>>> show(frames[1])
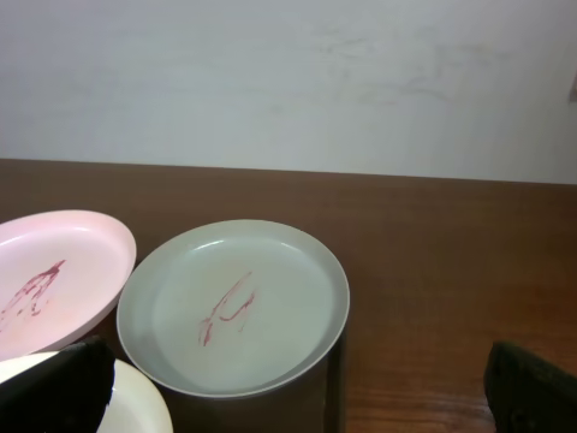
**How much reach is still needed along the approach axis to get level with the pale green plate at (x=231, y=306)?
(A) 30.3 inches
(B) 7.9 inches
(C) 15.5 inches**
B

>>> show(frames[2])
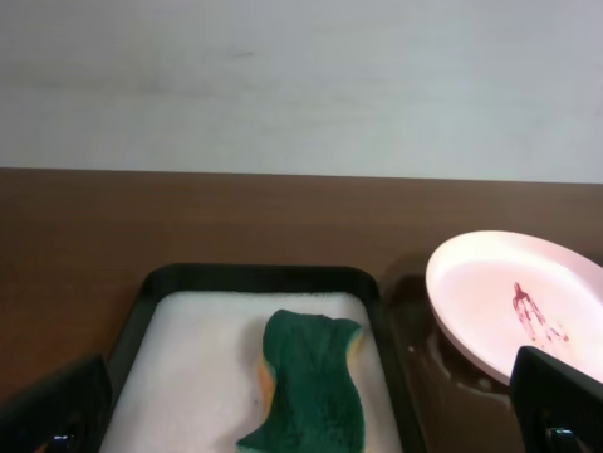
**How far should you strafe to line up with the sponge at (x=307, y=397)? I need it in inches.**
Left by 0.1 inches

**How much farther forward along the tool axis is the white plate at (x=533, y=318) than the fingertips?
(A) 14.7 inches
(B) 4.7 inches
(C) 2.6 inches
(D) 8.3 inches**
D

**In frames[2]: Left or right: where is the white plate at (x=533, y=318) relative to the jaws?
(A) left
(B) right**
B

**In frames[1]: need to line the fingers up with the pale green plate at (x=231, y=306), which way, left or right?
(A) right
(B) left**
B

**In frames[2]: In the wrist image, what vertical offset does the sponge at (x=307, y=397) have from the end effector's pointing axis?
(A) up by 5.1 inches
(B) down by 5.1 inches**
B

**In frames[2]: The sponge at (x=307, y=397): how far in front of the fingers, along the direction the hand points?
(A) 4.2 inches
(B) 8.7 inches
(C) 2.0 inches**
A

